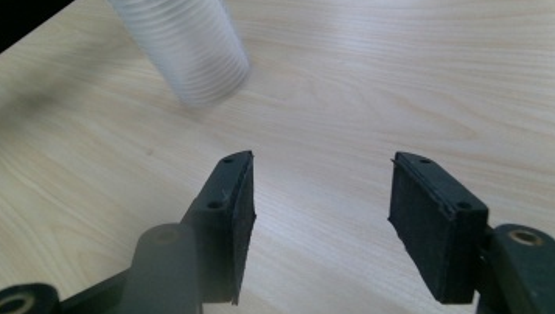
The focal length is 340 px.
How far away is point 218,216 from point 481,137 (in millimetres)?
168

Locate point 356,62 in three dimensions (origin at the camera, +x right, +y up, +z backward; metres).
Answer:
(0.060, 0.071, -0.251)

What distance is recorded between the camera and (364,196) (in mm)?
183

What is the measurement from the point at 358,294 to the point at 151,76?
27.5 centimetres

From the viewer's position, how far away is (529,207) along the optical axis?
152mm

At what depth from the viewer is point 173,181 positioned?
9.32 inches

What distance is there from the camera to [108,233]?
0.226m

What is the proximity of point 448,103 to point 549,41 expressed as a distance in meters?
0.080

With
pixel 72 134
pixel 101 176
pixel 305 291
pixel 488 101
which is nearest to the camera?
pixel 305 291

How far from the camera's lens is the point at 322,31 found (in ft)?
0.945

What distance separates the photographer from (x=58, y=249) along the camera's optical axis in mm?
231

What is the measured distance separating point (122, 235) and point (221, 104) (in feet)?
0.387

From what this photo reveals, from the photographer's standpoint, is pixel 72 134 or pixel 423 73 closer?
pixel 423 73

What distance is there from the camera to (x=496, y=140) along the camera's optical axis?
178 millimetres

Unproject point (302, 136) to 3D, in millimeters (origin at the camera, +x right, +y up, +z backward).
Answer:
(17, 14, -224)

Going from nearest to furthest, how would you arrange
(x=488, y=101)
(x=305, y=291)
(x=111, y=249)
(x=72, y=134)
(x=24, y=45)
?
(x=305, y=291)
(x=488, y=101)
(x=111, y=249)
(x=72, y=134)
(x=24, y=45)

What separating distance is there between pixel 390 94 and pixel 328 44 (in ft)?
0.266

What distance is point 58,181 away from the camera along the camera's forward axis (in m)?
0.277

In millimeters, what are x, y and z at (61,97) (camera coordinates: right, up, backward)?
(-226, 63, -362)

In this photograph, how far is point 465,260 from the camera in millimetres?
71

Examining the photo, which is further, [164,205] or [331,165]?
[164,205]

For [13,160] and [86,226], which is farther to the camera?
[13,160]
